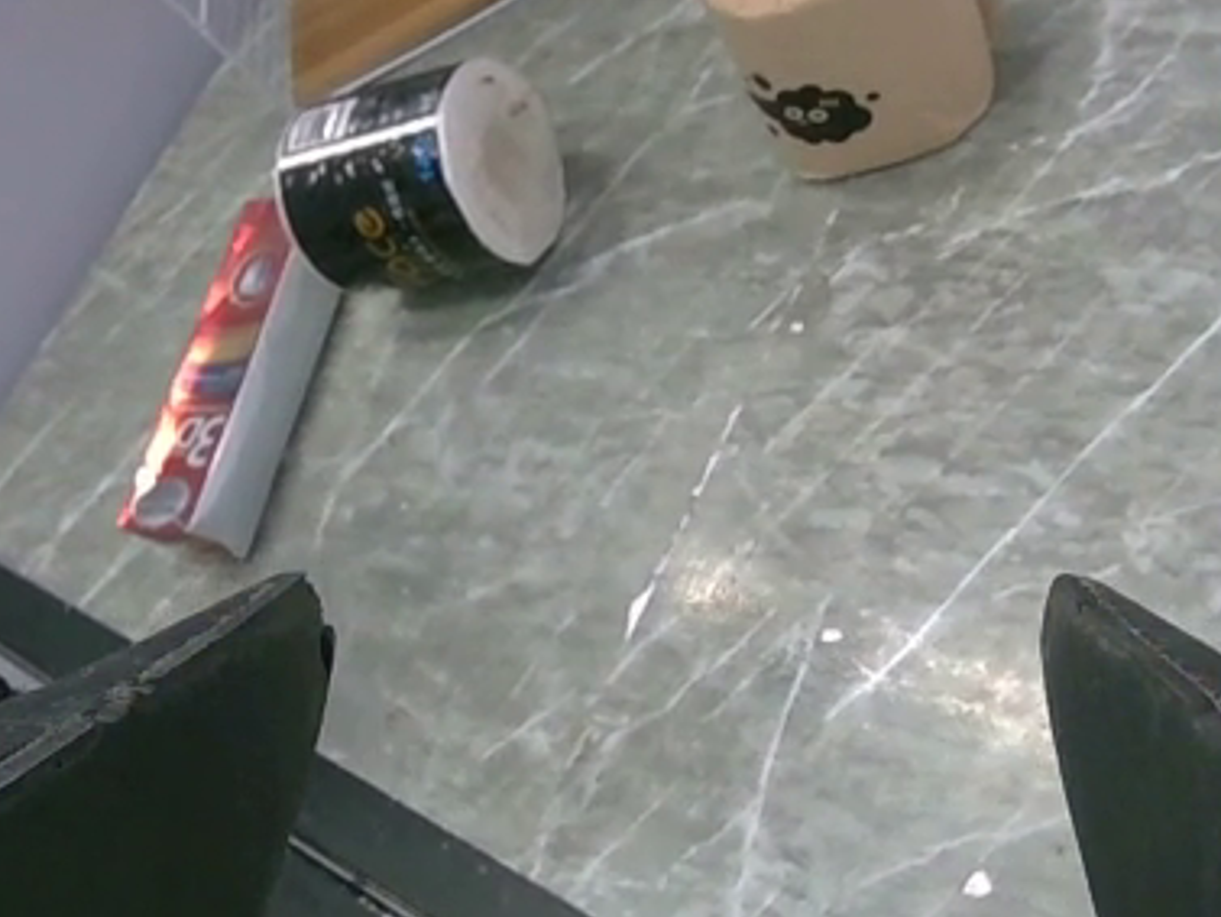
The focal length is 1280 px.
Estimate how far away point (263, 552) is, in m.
0.64
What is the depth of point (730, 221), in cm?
60.0
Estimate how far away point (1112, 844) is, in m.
0.12
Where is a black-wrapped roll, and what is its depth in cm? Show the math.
Pixel: (422, 179)
Endpoints: (280, 199), (558, 155)
Size in pixels = √((558 − 280)² + (199 − 155)²) = 281 px
Real size ≈ 13.4 cm
Depth = focal length × real size ÷ size in pixels = 1280 × 13.4 ÷ 281 = 61.0 cm
